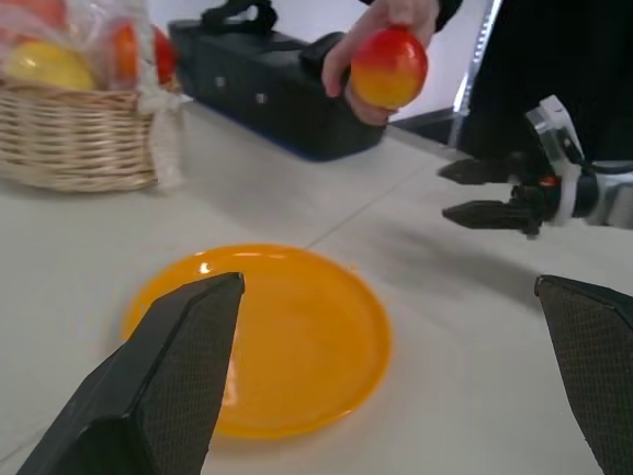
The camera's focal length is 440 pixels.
**Question:** The plate near (x=275, y=340) is how far from the camera?
A) 33 centimeters
B) 182 centimeters
C) 58 centimeters
D) 103 centimeters
**Answer:** A

**Question:** Edge to edge, how wide is the fruit near (x=386, y=66)?
A) 3 centimeters
B) 7 centimeters
**Answer:** B

**Question:** Tell me the distance between the camera and the fruit near (x=386, y=66).
A) 26 centimeters
B) 38 centimeters
**Answer:** B

